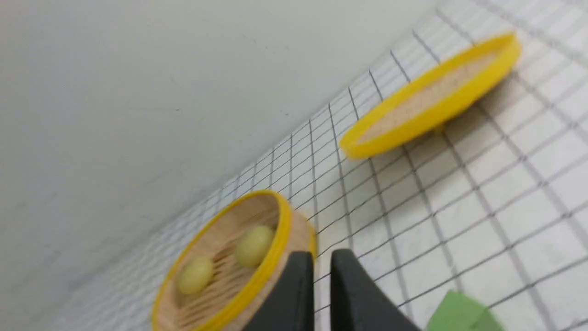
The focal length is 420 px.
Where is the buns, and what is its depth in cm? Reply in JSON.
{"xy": [196, 274], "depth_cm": 55.1}
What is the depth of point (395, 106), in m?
0.533
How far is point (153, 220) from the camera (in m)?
0.959
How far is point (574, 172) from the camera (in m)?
0.333
